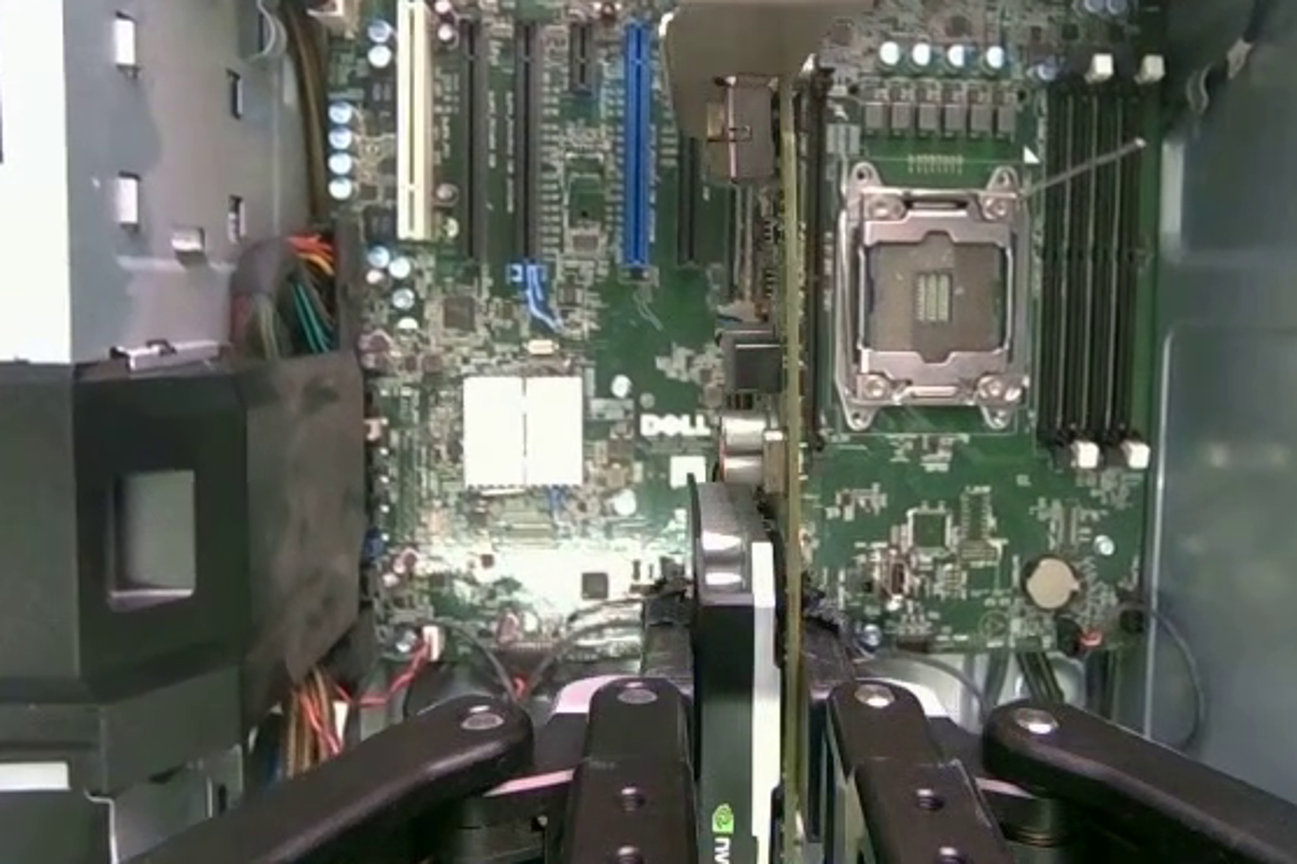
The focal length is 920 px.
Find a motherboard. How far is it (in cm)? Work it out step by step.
Position in the image: (564, 275)
Edge pixels: (364, 266), (1151, 266)
Size in pixels = 1151 - 364 = 787 px
Actual size: about 30.4 cm
Depth = focal length * actual size / size in pixels = 920 * 30.4 / 787 = 35.5 cm
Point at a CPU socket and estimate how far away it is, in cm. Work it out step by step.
Position in the image: (932, 261)
Edge pixels: (929, 405), (933, 188)
Size in pixels = sqrt((933 - 929)^2 + (405 - 188)^2) = 217 px
Actual size: about 8.4 cm
Depth = focal length * actual size / size in pixels = 920 * 8.4 / 217 = 35.6 cm
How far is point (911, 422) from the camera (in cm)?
36.1
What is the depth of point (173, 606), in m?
0.22
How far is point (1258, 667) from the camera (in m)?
0.30
